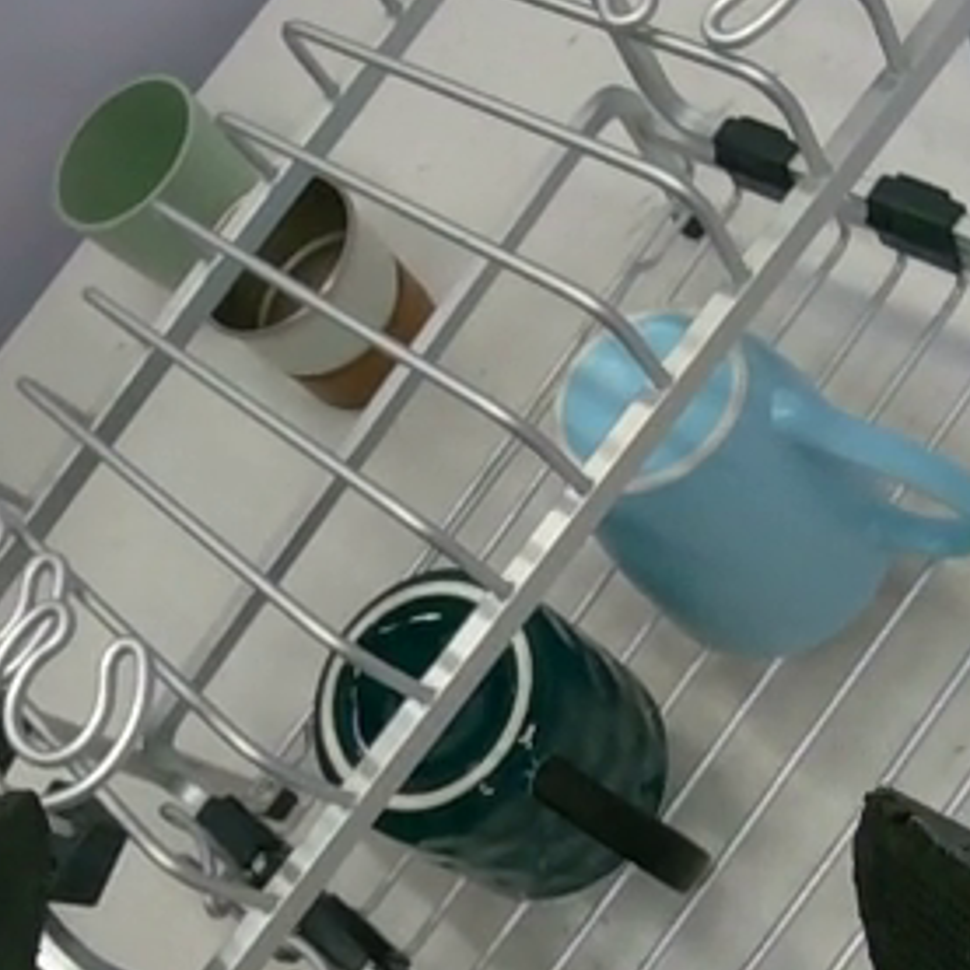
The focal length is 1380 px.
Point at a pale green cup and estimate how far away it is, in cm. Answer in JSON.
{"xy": [152, 141], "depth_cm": 63.1}
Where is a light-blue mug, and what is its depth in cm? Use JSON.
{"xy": [758, 527], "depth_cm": 38.2}
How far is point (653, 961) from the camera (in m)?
0.47
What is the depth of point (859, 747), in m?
0.47
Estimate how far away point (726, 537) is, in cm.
38.1
